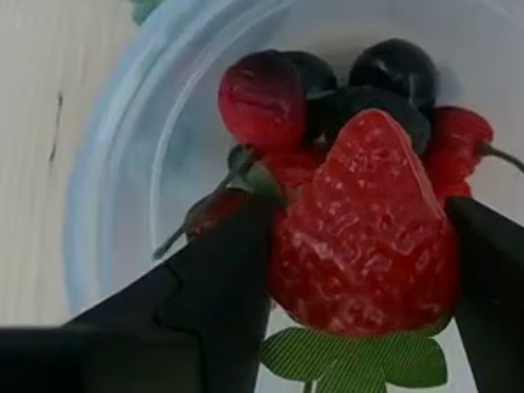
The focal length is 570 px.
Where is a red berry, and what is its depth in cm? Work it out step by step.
Location: (260, 85)
Opposite edges: (262, 53), (262, 148)
Size in pixels = 148 - 53 = 95 px
True size ~ 1.8 cm
Distance = focal length * true size / size in pixels = 570 * 1.8 / 95 = 10.8 cm
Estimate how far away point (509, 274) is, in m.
0.08
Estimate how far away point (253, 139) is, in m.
0.11
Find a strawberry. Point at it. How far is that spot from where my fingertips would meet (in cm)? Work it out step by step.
Where the fingertips would meet: pixel (363, 225), depth ~ 11.0 cm
Strawberry: pixel (365, 271), depth ~ 8.7 cm
Ahead = object depth - fingertip depth = 8.7 - 11.0 = -2.3 cm
Right of the fingertips ~ -0.2 cm
Down from the fingertips ~ 0.3 cm
Distance = sqrt(ahead**2 + right**2 + down**2) = sqrt((-2.3)**2 + (-0.2)**2 + 0.3**2) = 2.3 cm
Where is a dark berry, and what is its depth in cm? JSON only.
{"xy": [393, 67], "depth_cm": 13.1}
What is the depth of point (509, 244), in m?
0.08
